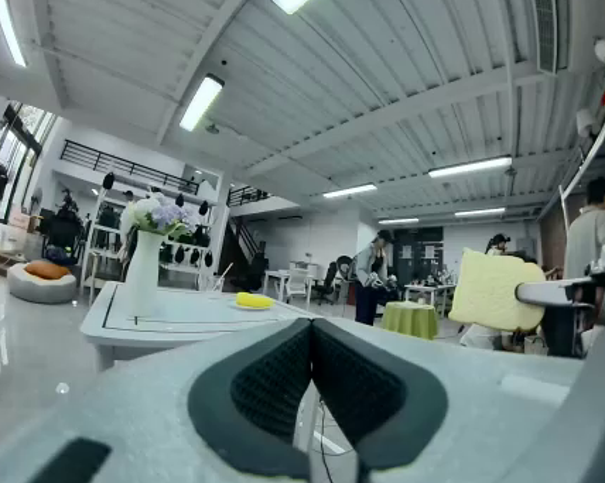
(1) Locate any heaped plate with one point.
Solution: I'd need a view that shows the heaped plate, and this one doesn't.
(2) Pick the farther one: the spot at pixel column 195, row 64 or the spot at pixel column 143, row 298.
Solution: the spot at pixel column 195, row 64
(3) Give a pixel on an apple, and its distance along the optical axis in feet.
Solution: I'd need a view that shows the apple, and this one doesn't.
